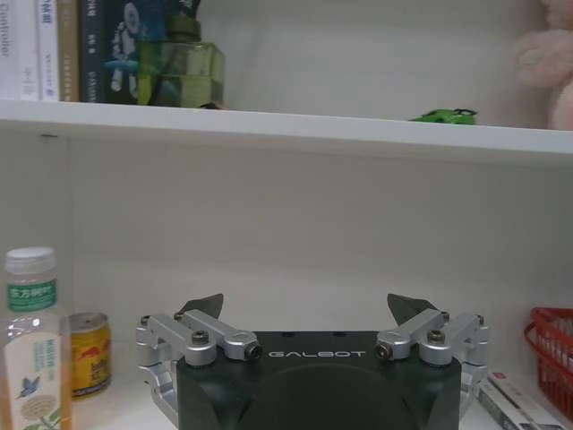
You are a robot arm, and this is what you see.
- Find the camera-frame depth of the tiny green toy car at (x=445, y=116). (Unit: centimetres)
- The camera is 34.4 centimetres from the tiny green toy car at (x=445, y=116).
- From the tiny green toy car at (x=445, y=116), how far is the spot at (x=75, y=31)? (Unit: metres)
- It's about 0.369 metres.
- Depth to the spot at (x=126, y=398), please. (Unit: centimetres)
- Roughly 44.9 centimetres from the viewpoint.
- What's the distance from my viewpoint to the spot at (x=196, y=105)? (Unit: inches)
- Around 16.0 inches.
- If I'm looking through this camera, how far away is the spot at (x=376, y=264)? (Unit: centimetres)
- Its depth is about 54.8 centimetres.
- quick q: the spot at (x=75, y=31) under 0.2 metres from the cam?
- no
